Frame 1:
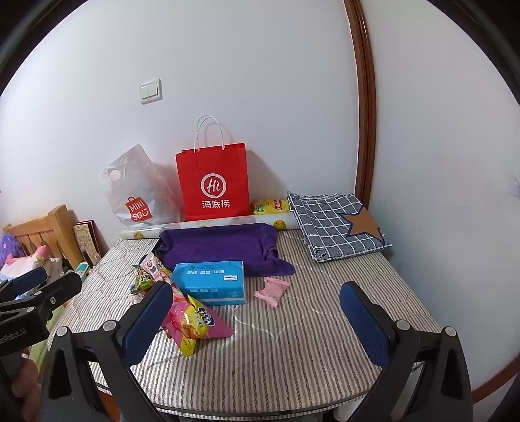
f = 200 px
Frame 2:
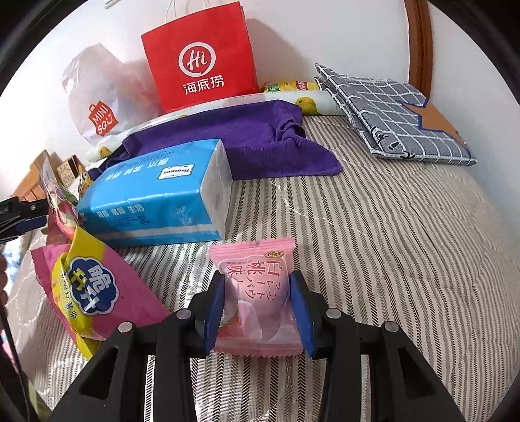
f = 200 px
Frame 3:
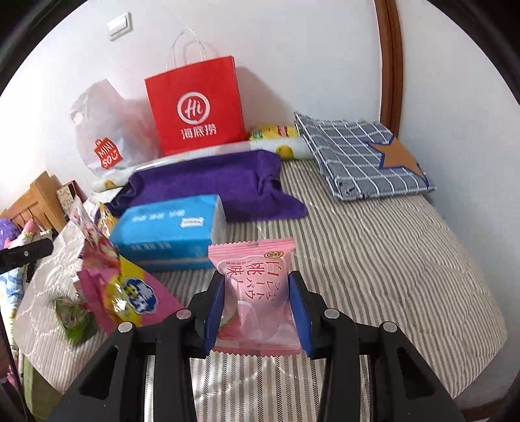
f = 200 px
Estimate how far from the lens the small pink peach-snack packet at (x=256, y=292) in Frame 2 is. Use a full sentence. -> The depth of the small pink peach-snack packet at (x=256, y=292) in Frame 2 is 10.2 centimeters.
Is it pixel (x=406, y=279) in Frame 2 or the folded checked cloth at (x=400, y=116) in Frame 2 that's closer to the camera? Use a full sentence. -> Of the folded checked cloth at (x=400, y=116) in Frame 2 and pixel (x=406, y=279) in Frame 2, the one nearer the lens is pixel (x=406, y=279) in Frame 2.
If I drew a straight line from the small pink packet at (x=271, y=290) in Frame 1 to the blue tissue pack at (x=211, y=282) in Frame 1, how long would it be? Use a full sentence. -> The estimated distance from the blue tissue pack at (x=211, y=282) in Frame 1 to the small pink packet at (x=271, y=290) in Frame 1 is 12.5 centimeters.
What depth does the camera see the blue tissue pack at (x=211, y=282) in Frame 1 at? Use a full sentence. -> Along the camera's viewing axis, the blue tissue pack at (x=211, y=282) in Frame 1 is 36.8 centimeters out.
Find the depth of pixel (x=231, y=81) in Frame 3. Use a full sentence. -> Measured from the camera, pixel (x=231, y=81) in Frame 3 is 36.4 centimeters away.
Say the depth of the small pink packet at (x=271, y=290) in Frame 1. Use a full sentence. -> The range from the camera to the small pink packet at (x=271, y=290) in Frame 1 is 39.9 centimeters.
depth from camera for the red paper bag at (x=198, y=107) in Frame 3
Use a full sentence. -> From the lens, the red paper bag at (x=198, y=107) in Frame 3 is about 40.9 centimeters away.
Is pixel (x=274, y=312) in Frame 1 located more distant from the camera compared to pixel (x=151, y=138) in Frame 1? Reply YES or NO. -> NO
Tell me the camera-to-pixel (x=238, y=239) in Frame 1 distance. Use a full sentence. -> Pixel (x=238, y=239) in Frame 1 appears at a camera distance of 60.4 centimeters.
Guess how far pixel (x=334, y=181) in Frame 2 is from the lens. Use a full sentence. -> Seen from the camera, pixel (x=334, y=181) in Frame 2 lies at a depth of 19.5 centimeters.
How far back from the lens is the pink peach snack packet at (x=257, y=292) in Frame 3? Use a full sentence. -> The camera sees the pink peach snack packet at (x=257, y=292) in Frame 3 at a depth of 10.2 centimeters.
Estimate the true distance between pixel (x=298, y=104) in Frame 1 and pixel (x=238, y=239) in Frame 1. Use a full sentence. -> The Euclidean distance from pixel (x=298, y=104) in Frame 1 to pixel (x=238, y=239) in Frame 1 measures 51.7 centimeters.
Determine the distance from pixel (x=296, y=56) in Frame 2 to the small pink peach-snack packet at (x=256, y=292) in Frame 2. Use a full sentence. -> A string stretched from pixel (x=296, y=56) in Frame 2 to the small pink peach-snack packet at (x=256, y=292) in Frame 2 would measure 53.7 centimeters.
